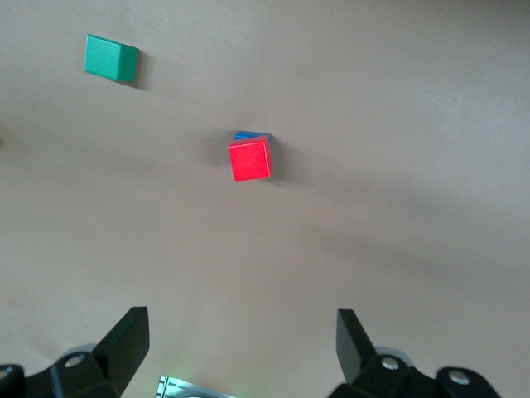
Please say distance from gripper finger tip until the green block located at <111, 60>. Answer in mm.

Approx. 424 millimeters.

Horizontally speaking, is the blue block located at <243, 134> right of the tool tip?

No.

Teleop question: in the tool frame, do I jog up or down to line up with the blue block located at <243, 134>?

Up.

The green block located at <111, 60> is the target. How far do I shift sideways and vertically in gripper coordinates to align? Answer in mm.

201 millimeters to the left, then 219 millimeters up.

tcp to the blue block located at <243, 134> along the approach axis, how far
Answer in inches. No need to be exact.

Approx. 13 inches.

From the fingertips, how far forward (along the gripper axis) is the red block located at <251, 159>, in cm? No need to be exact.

Approx. 27 centimeters.

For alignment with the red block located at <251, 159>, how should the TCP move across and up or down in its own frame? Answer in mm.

7 millimeters to the left, then 83 millimeters up.

